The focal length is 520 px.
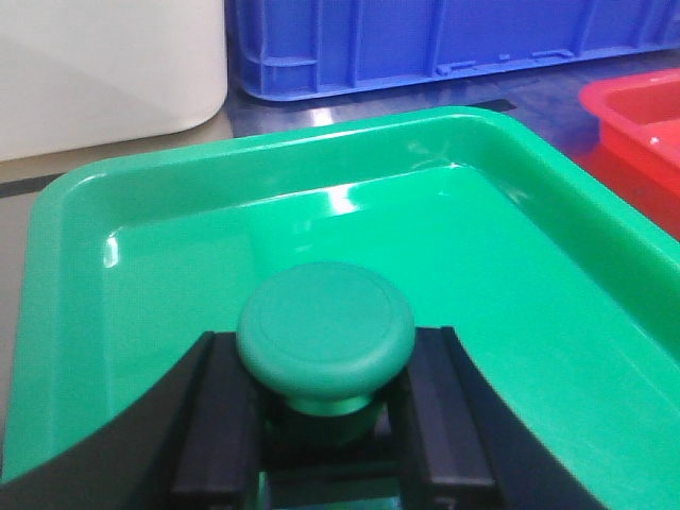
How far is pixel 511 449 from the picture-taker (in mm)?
78

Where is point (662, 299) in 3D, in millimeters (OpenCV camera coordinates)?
(138, 27, 216)

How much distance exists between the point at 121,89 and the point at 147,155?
62mm

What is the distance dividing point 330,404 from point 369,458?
0.070ft

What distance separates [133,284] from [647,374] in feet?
0.714

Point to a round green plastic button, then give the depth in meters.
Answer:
[324, 325], 0.103 meters

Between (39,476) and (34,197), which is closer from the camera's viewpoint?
(39,476)

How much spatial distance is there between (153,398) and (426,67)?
0.362 m

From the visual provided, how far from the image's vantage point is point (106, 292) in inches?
9.15

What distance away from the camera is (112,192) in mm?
259

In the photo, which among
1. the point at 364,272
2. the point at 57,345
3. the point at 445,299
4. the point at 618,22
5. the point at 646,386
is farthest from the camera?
the point at 618,22

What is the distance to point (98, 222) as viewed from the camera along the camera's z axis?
255 millimetres

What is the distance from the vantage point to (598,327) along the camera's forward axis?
223 mm

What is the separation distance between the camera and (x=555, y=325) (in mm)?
224

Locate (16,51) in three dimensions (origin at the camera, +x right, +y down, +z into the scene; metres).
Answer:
(-0.160, -0.093, 0.271)

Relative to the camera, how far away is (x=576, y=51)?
1.418 ft

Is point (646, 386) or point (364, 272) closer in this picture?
point (364, 272)

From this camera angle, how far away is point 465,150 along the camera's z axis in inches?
12.33
